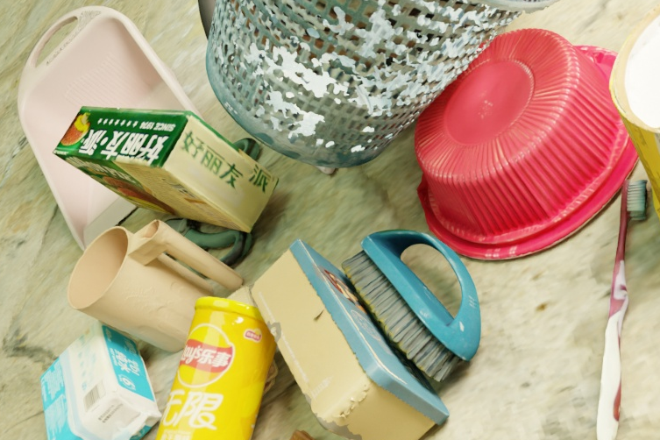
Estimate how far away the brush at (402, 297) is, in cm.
57.0
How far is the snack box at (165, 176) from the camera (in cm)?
79.6
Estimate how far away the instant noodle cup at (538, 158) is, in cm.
58.8
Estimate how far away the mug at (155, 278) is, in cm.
74.0
